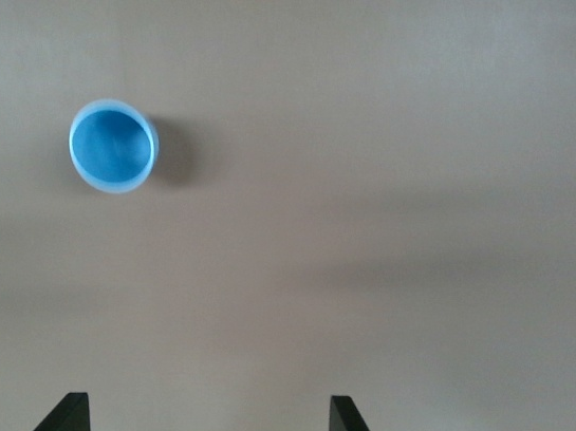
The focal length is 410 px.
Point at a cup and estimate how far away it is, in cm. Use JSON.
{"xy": [112, 145], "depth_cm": 47.0}
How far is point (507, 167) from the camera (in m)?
0.49
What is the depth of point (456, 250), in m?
0.52
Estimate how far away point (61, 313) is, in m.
0.55
